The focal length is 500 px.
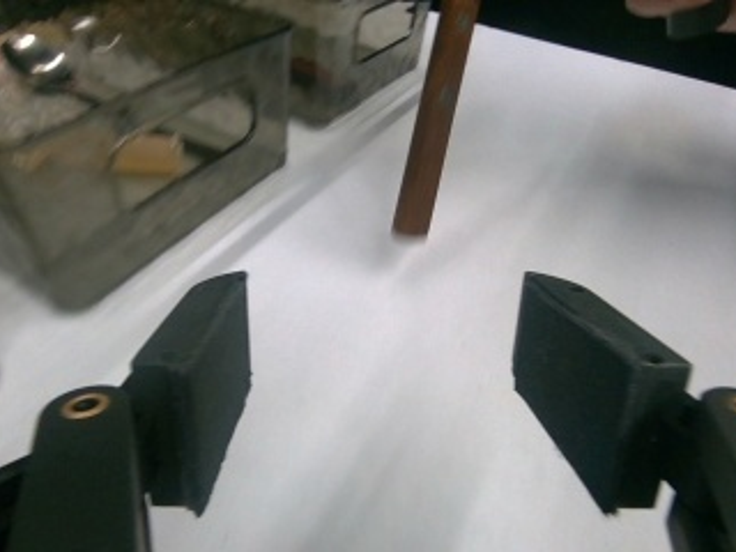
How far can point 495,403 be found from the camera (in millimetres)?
192

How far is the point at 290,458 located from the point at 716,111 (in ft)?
1.430

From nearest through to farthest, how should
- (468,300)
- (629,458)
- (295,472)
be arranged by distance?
1. (629,458)
2. (295,472)
3. (468,300)

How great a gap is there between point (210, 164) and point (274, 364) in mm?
98

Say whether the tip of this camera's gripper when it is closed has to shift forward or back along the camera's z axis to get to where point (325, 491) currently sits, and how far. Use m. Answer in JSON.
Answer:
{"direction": "forward", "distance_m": 0.046}

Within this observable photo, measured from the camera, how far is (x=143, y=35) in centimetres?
30.1

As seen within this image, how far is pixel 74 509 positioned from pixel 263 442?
125 millimetres

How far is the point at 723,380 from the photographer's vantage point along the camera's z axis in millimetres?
215

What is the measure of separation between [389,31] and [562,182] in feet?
0.509

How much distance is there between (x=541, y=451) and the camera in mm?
180

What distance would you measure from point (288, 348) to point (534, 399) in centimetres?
12.0

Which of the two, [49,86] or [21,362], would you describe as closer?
[21,362]

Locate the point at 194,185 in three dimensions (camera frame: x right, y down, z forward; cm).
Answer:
(-7.9, -4.1, 22.1)

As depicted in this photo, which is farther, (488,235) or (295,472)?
(488,235)

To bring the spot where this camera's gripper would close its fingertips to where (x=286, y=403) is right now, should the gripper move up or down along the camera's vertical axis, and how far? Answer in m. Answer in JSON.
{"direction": "down", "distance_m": 0.039}

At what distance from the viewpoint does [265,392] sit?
18.2 centimetres

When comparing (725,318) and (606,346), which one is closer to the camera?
(606,346)

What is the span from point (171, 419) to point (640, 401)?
65 millimetres

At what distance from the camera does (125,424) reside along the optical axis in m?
0.060

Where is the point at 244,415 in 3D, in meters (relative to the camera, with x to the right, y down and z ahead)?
(-0.044, 0.049, 0.174)

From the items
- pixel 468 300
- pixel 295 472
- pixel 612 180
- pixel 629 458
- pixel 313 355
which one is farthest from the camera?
pixel 612 180

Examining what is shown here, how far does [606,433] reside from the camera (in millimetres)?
75

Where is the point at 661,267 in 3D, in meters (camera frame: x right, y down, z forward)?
(0.149, -0.004, 0.263)

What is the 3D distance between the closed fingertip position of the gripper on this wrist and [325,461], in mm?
78

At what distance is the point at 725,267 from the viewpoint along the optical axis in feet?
0.886

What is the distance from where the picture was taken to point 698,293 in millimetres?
253

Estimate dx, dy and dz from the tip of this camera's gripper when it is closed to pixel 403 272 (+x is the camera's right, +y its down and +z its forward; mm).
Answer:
(14, -9, 122)
